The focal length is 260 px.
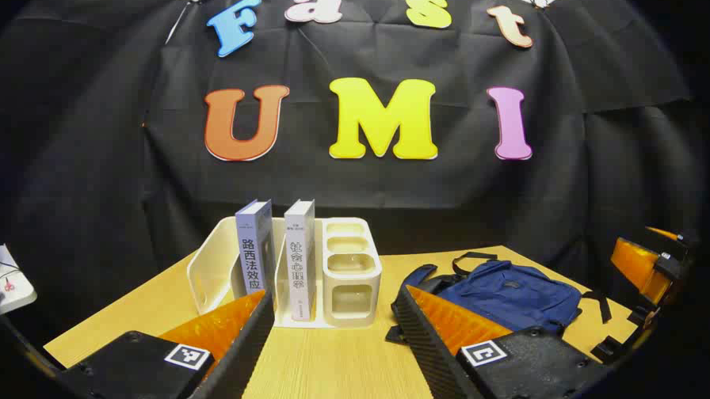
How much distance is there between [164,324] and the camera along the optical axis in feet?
0.965

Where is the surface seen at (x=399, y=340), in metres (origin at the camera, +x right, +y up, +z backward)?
(0.077, -0.264, -0.347)

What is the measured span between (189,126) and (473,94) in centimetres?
99.7

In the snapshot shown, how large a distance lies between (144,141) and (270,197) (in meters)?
0.572

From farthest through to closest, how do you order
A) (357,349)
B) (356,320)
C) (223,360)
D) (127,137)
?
(127,137), (356,320), (357,349), (223,360)

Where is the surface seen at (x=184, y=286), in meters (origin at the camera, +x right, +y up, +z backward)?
(-0.384, -0.233, -0.446)

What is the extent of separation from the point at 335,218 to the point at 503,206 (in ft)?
1.983

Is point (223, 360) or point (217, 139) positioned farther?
point (217, 139)

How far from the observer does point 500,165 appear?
0.737 meters

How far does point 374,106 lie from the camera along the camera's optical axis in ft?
2.434

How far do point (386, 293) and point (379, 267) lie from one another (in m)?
0.165

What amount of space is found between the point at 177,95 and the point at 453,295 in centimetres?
108.6

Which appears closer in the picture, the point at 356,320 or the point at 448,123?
the point at 356,320

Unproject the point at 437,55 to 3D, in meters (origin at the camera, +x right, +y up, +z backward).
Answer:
(0.303, 0.576, -0.720)

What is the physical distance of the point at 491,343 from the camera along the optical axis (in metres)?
0.070

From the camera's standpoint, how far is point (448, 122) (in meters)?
0.752

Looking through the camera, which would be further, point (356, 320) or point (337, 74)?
point (337, 74)

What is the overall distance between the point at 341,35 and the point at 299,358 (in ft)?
3.349

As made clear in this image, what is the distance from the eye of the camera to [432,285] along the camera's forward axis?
0.490m

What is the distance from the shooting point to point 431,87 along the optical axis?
0.737 metres

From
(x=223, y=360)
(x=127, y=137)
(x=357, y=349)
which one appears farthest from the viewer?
(x=127, y=137)

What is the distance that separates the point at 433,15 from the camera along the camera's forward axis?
0.692 metres

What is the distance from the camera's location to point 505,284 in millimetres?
420
